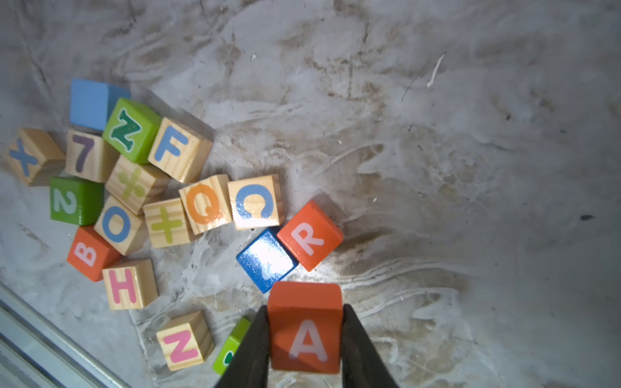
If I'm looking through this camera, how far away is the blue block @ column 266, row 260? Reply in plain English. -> Approximately 5.4 inches.
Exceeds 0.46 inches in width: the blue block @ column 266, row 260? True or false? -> True.
